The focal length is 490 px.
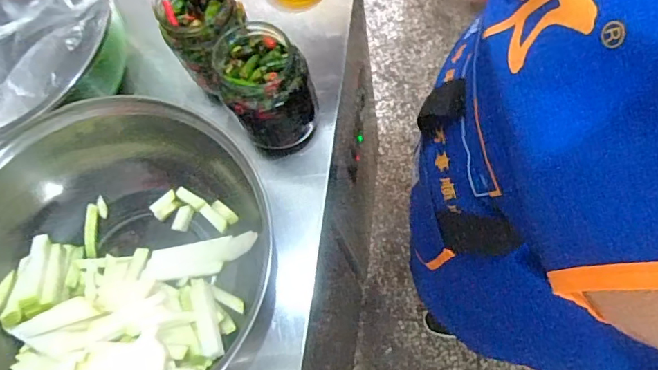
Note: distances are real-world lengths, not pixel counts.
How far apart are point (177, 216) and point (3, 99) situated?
0.737 feet

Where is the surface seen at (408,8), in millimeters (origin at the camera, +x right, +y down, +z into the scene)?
(255, -553, 1540)

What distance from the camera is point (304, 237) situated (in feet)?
1.669

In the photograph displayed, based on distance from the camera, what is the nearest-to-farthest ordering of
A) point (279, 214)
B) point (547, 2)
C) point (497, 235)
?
point (547, 2)
point (497, 235)
point (279, 214)

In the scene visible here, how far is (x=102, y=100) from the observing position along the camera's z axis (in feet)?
1.490

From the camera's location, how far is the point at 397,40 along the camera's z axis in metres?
1.499

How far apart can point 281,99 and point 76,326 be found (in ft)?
0.812

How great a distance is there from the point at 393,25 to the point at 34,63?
1208 millimetres

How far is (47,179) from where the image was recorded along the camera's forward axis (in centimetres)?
46.5

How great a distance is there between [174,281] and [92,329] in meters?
0.075

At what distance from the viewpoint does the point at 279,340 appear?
1.578 feet

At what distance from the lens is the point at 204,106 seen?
1.796 ft

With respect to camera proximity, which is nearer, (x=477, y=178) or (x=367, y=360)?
(x=477, y=178)

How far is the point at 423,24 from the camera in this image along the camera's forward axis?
4.947 feet

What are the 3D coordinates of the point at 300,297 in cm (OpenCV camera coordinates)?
(-2.6, 11.0, 49.1)

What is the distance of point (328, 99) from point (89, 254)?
0.904ft

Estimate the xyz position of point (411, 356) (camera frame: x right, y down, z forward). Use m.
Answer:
(0.204, 0.420, 1.181)

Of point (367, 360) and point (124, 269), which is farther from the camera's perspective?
point (367, 360)

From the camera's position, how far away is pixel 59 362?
40.8 cm

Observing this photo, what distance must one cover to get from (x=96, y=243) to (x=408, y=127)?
1022 millimetres

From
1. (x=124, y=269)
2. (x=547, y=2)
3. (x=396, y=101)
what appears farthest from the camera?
(x=396, y=101)

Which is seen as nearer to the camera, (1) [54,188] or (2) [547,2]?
(2) [547,2]

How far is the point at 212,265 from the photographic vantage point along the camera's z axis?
47.2cm
